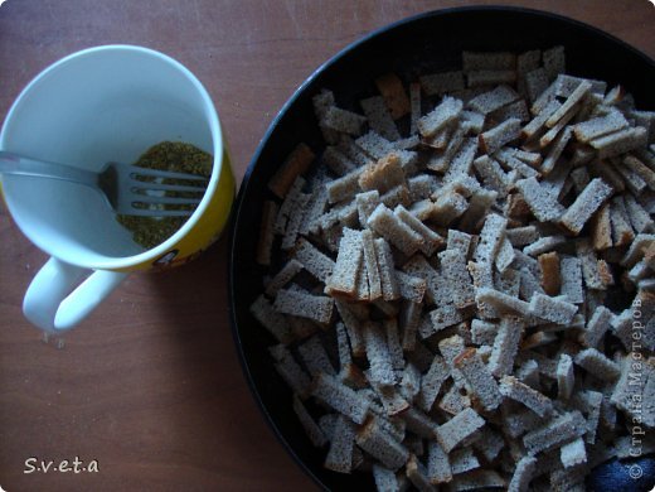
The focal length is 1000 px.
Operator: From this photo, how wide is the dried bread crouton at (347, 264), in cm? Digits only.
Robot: 1.1
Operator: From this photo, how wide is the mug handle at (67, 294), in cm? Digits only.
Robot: 2.9
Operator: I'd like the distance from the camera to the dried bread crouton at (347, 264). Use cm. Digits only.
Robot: 45.9
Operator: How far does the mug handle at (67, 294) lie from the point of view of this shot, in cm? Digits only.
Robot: 45.0
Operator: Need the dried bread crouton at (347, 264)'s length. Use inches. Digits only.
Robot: 1.2
